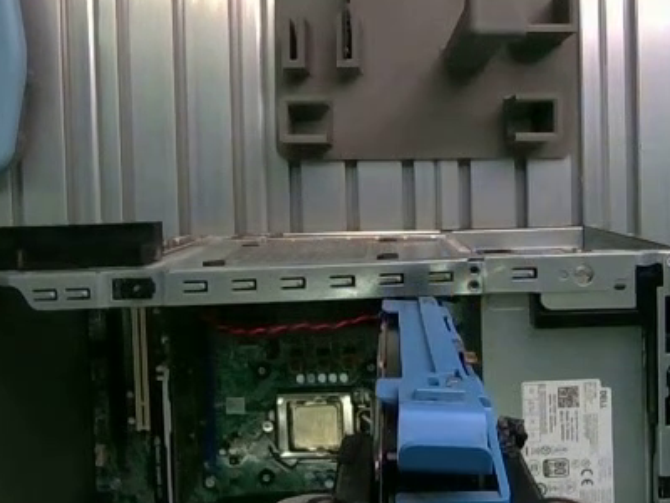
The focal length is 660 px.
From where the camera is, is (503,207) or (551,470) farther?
(503,207)

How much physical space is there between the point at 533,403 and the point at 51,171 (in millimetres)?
361

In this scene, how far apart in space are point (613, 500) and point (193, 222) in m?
0.314

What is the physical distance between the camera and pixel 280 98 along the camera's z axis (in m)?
0.418

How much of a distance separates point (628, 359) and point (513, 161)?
18.5 cm

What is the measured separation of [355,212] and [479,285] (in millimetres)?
181

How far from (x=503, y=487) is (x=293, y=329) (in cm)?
33.5

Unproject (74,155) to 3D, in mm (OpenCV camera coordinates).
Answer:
(-182, -68, 477)

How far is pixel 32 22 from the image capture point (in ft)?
1.544

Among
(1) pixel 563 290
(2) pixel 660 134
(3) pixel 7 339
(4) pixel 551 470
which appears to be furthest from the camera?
(2) pixel 660 134

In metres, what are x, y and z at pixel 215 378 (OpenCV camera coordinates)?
(-0.081, 0.086, 0.470)

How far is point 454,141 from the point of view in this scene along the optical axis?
450 millimetres

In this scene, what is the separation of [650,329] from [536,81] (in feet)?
0.683

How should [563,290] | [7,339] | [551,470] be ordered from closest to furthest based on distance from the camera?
[563,290]
[551,470]
[7,339]

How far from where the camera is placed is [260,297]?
0.303 metres

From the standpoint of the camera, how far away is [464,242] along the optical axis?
0.447 metres

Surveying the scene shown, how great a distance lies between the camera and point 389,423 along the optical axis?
14.1cm

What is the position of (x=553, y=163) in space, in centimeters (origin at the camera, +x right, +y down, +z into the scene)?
(15.3, -6.1, 44.9)

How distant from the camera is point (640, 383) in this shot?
30.6 cm

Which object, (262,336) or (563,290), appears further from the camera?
(262,336)

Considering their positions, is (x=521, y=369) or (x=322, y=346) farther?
(x=322, y=346)

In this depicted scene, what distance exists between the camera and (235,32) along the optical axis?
1.504 ft

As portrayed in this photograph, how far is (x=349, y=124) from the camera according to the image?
45.2 cm
